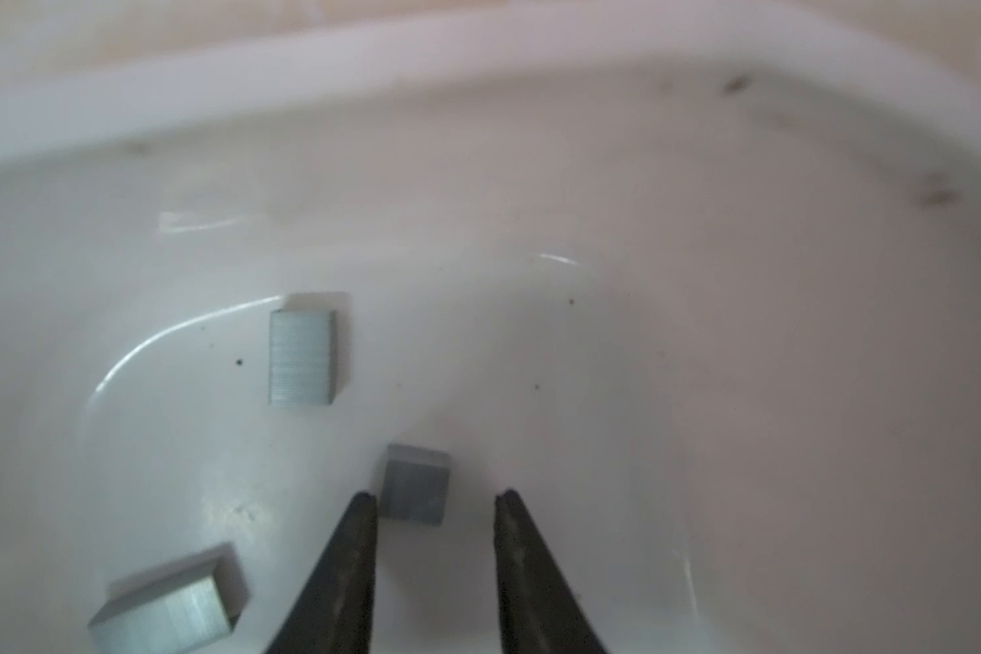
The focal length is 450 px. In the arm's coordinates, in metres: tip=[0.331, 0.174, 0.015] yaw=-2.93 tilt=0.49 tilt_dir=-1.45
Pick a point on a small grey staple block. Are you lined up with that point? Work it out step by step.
Small grey staple block: pixel (414, 487)
Going straight down, the gripper lands at: (430, 512)
Gap right in the picture ≈ -0.004 m
Gap up in the picture ≈ 0.006 m
Picture right, in the arm's axes = (cos(yaw), sin(yaw)) = (cos(-2.93), sin(-2.93)) = (-0.978, -0.210)
Picture up, in the arm's axes = (-sin(yaw), cos(yaw)) = (0.210, -0.978)
Move = gap right × picture right + gap up × picture up = -0.004 × (-0.978, -0.210) + 0.006 × (0.210, -0.978) = (0.005, -0.005) m
Target = tip + move = (0.331, 0.174) + (0.005, -0.005) = (0.336, 0.169) m
Distance to move = √(0.005² + (-0.005)²) = 0.007 m
Lined up (within 0.02 m)? 0.007 < 0.02, so yes
